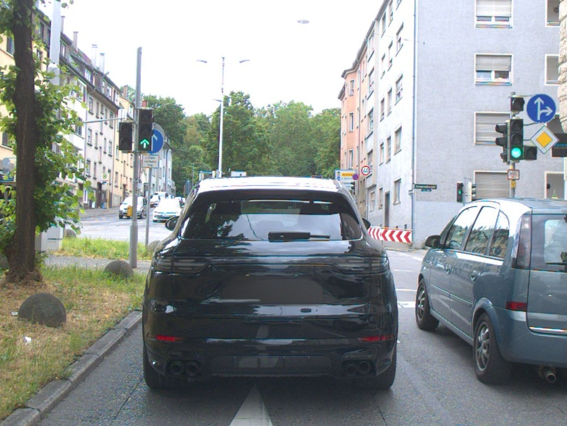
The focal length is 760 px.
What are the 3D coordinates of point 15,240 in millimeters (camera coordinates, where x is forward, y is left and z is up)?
(9867, 3497, -332)

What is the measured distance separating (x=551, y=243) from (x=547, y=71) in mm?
33914

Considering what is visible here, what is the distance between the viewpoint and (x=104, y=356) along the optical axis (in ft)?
22.6

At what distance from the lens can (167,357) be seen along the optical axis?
5.22 meters

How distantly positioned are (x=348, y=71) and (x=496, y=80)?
1168 inches

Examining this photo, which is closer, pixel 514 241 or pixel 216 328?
pixel 216 328

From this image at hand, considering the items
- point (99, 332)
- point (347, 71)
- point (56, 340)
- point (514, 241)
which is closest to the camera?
point (514, 241)

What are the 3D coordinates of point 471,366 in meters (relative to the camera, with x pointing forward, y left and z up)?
(7.22, -1.78, -1.38)

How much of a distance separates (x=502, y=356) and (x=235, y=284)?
96.2 inches

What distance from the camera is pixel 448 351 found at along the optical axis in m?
7.81

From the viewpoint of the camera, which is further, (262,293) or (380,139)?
(380,139)

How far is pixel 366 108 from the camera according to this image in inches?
2270

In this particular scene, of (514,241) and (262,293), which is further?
(514,241)

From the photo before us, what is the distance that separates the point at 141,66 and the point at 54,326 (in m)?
8.74

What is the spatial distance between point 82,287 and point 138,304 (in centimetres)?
114

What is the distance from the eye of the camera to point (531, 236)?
6.45 meters

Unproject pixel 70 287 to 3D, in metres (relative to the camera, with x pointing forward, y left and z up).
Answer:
(10.35, 2.91, -0.96)

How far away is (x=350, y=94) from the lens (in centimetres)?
6514

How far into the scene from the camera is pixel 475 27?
36450 millimetres

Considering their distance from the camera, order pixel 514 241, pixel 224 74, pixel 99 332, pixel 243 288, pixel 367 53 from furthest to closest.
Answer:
1. pixel 367 53
2. pixel 224 74
3. pixel 99 332
4. pixel 514 241
5. pixel 243 288

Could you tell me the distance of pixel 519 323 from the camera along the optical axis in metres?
6.16

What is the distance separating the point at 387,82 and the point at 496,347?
4098cm

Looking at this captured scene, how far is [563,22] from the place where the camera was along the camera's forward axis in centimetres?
1804
